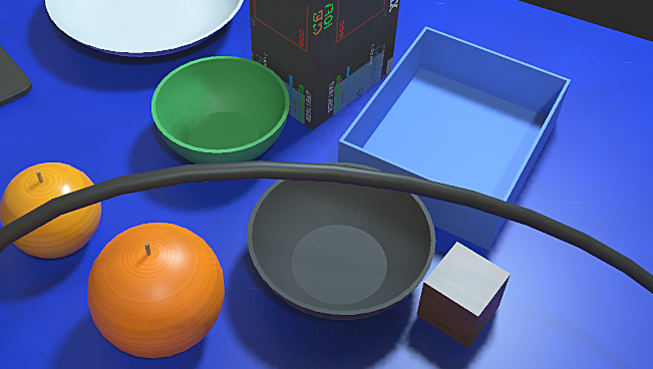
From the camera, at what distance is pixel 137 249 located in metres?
0.49

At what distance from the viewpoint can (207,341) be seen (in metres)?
0.54

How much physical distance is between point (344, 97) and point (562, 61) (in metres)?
0.20

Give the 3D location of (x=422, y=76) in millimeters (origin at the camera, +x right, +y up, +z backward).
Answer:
(81, 91, -705)

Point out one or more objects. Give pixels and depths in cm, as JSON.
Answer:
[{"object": "tray", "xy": [458, 125], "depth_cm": 66.9}, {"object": "bowl", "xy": [340, 246], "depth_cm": 58.9}, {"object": "block", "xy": [461, 294], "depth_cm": 52.4}]

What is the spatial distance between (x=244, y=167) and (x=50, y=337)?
288 millimetres

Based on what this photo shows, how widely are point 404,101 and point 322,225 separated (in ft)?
0.48

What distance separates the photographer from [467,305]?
1.702 ft

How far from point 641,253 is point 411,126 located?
0.642 ft

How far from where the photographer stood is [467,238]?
59.8cm

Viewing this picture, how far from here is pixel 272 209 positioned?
0.58m

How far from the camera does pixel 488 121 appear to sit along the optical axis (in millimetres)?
673

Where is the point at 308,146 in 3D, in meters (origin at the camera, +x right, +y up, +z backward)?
(-0.014, 0.029, -0.653)

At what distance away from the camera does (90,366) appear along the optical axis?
528 mm

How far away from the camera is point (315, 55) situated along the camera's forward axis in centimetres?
60.3
